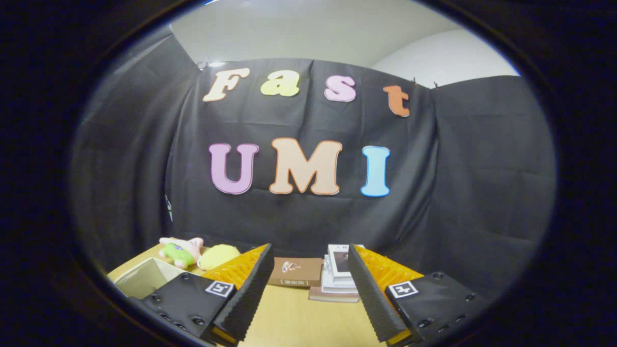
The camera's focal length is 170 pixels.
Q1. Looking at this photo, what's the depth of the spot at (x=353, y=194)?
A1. Somewhere near 85.3 centimeters.

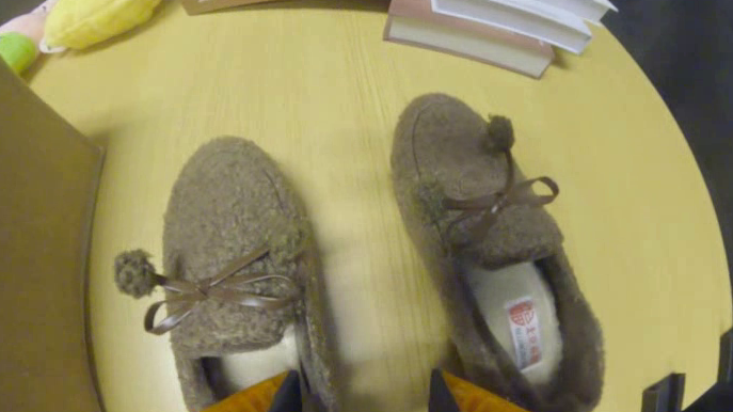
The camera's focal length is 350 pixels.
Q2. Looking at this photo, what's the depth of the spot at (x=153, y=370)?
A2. Somewhere near 17.3 centimeters.

